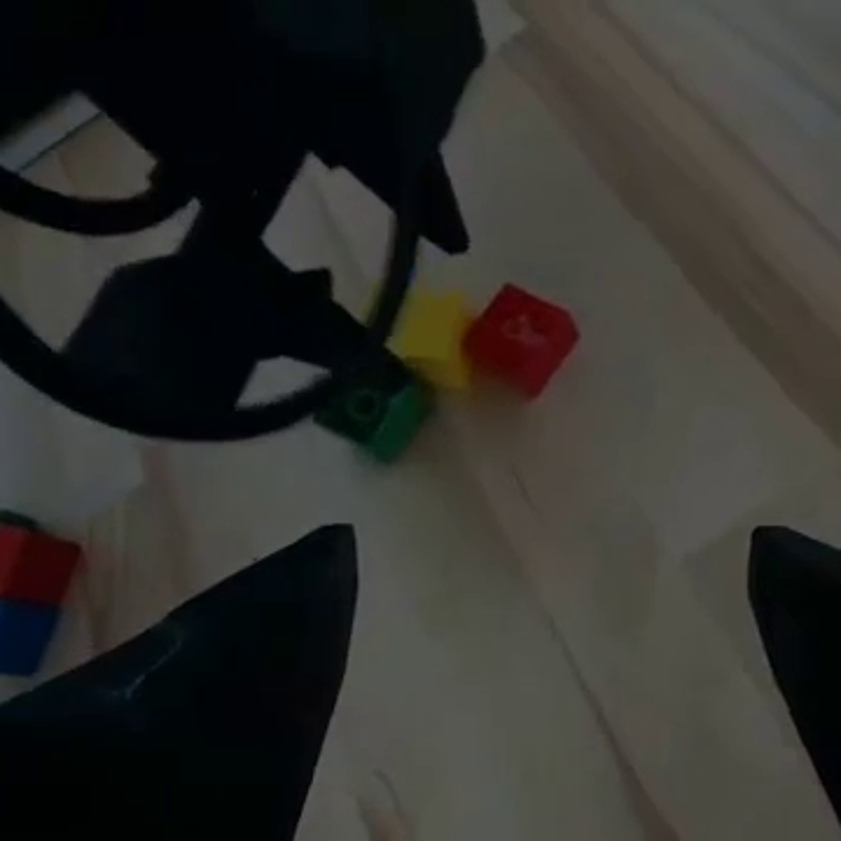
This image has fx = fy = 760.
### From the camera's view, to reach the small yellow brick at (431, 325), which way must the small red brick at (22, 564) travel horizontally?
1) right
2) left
1) right

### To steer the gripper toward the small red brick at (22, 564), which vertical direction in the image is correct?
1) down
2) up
1) down

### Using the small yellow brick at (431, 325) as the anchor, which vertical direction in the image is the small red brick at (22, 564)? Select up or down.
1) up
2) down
2) down

